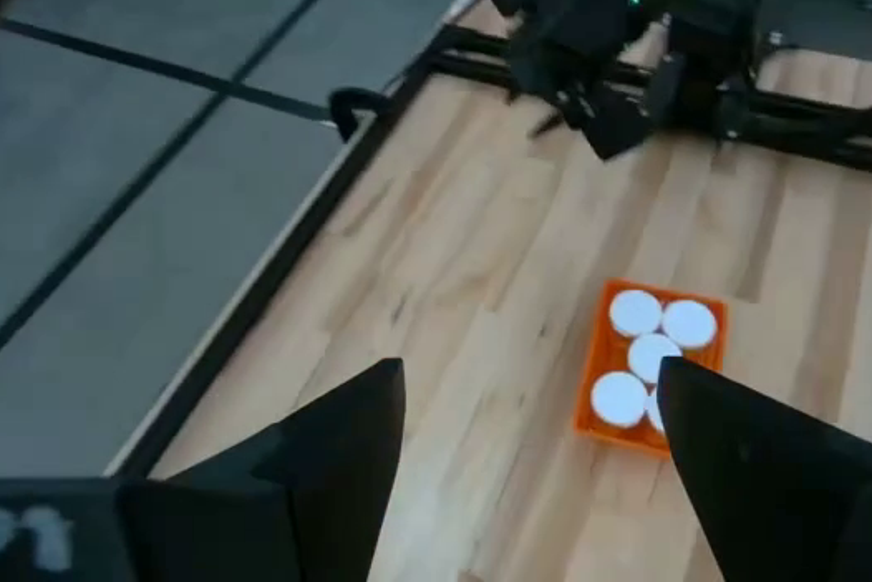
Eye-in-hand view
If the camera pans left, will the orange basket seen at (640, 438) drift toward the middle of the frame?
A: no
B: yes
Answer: A
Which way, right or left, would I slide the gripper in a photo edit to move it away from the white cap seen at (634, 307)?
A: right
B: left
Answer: B
